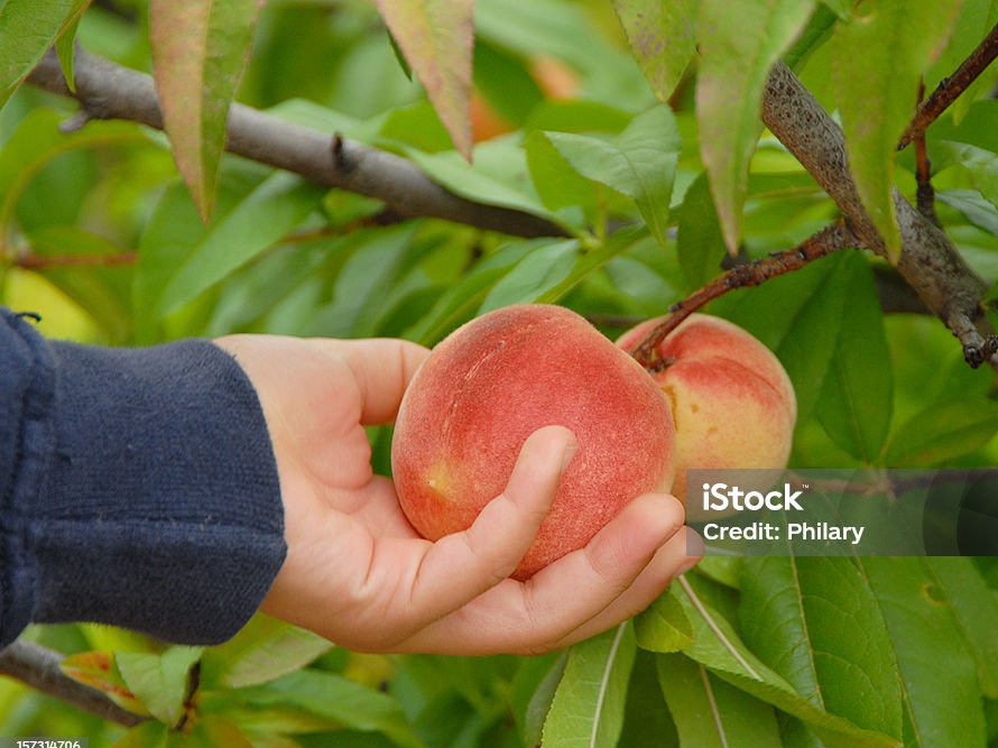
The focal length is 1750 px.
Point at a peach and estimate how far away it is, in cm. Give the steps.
Position in the image: (519, 402)
Opposite edges: (395, 436), (668, 416)
Span in pixels = √((668 − 395)² + (436 − 416)²) = 274 px
Physical span ≈ 6.5 cm
Depth = focal length × physical span ÷ span in pixels = 1750 × 6.5 ÷ 274 = 41.5 cm
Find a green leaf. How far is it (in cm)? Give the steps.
Position in the image: (859, 370)
Opposite edges: (859, 255), (859, 458)
Span in pixels = 458 − 255 = 203 px
Physical span ≈ 6.0 cm
Depth = focal length × physical span ÷ span in pixels = 1750 × 6.0 ÷ 203 = 51.7 cm
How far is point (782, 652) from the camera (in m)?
0.457
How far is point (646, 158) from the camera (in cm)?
45.8
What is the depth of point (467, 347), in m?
0.426
